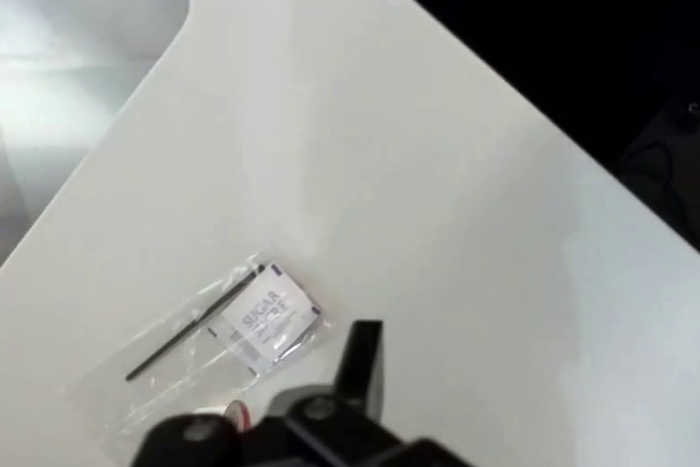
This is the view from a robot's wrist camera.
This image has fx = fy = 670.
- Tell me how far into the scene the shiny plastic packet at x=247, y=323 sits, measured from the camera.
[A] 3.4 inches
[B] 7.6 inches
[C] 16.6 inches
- C
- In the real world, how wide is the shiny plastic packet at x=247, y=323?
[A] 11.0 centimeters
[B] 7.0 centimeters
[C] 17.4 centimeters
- B
